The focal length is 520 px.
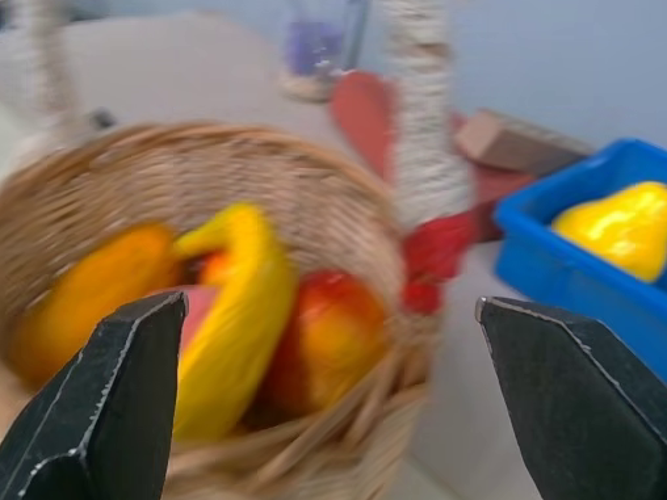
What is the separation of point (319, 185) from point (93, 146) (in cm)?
11.4

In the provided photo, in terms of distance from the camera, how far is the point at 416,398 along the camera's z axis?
166mm

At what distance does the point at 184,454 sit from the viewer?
0.135 metres

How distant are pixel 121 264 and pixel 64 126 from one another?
7.0 centimetres

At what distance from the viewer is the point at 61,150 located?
231 millimetres

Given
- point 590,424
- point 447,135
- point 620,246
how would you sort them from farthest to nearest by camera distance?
point 620,246, point 447,135, point 590,424

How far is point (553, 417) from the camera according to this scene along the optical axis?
8.0 centimetres

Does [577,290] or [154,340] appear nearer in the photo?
[154,340]

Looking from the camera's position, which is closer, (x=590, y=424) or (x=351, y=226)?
(x=590, y=424)

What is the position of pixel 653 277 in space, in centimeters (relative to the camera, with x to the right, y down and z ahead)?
(22.5, 2.0, 38.2)

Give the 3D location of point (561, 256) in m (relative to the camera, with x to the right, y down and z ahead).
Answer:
(0.146, 0.004, 0.344)

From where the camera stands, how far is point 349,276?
255 millimetres

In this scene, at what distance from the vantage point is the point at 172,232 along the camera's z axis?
0.948ft

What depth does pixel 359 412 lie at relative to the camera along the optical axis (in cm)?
15.5

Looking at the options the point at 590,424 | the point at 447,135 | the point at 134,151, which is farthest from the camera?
the point at 134,151

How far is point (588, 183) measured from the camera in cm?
46.9

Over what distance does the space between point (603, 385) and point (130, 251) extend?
23.5 centimetres

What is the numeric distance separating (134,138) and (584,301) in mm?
292

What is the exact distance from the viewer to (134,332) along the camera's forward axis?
0.239ft

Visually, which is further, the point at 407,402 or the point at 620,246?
the point at 620,246

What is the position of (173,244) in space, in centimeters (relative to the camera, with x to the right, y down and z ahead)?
(-8.6, -0.3, 27.6)

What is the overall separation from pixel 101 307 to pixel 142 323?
17.3 cm

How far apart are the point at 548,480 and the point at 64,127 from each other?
9.15 inches
